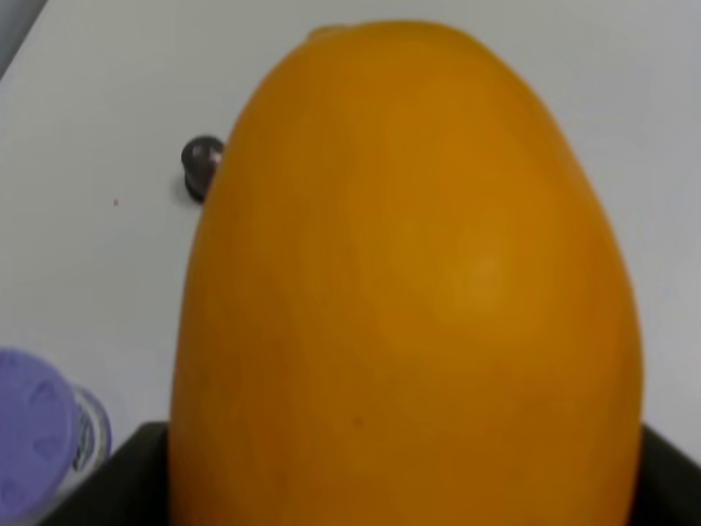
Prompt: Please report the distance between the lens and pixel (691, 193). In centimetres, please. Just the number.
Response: 35.9

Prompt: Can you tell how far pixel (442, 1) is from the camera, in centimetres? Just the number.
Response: 40.7

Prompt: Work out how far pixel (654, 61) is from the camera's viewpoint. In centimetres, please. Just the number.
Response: 38.4

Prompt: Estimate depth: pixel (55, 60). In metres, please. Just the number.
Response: 0.411

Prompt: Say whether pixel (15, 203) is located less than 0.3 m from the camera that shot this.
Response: no

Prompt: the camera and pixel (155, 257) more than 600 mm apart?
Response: no

